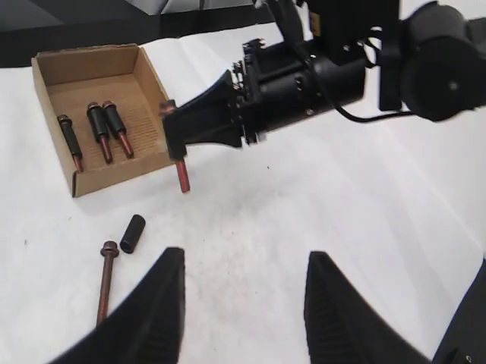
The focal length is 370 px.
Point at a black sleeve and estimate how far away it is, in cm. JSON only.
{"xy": [133, 233], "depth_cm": 37.6}
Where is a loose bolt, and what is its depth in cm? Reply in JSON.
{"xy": [104, 279], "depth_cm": 34.7}
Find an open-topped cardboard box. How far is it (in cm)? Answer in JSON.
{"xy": [121, 173], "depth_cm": 40.0}
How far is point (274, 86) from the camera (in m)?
0.29
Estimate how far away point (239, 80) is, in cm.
30.4
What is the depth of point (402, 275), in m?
0.48
